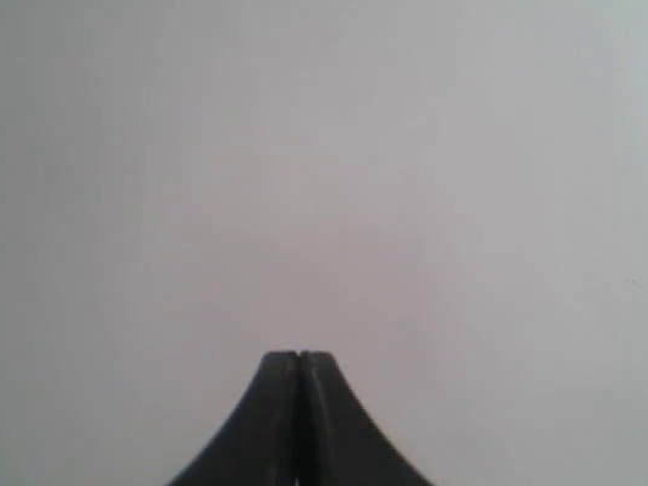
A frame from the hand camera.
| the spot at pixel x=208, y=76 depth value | 69.9 cm. |
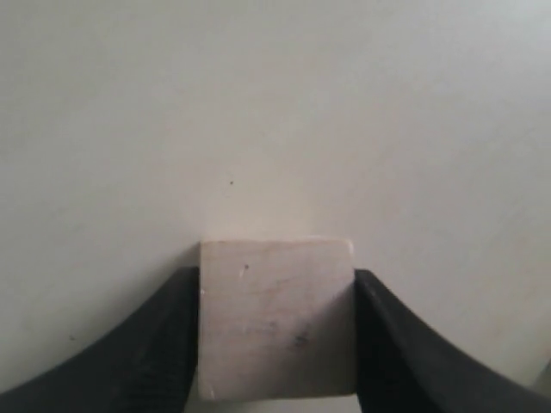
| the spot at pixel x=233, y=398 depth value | 9.9 cm. |
